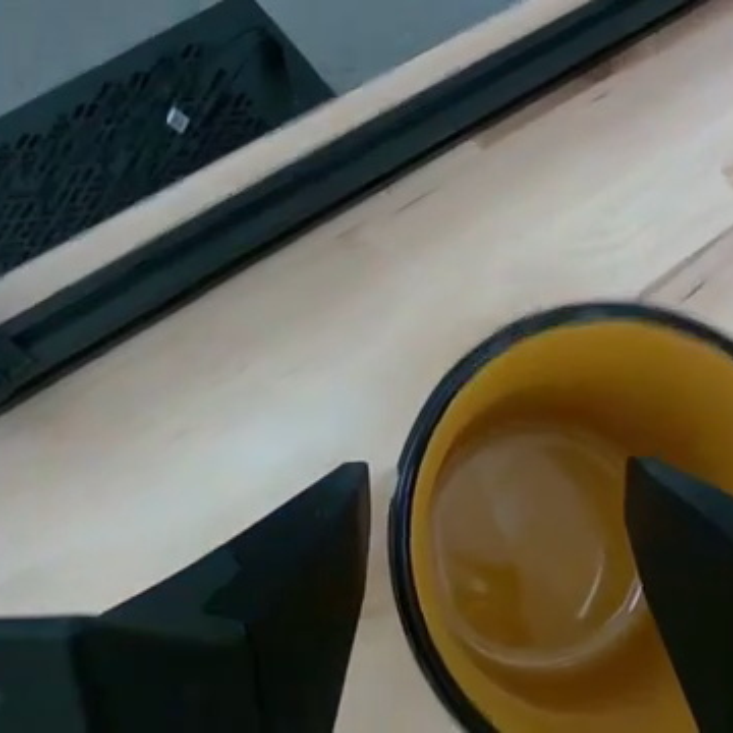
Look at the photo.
the black rail at x=188, y=231 depth value - 25.4 cm
camera range to the mug at x=593, y=550 - 24.6 cm
wrist-cam end effector alignment to the mug at x=593, y=550 - right by 4.9 cm and down by 9.1 cm
the black rail at x=188, y=231 up/down from approach axis (gripper frame) - up by 2.0 cm
the black rail at x=188, y=231 lateral side relative to the gripper - left
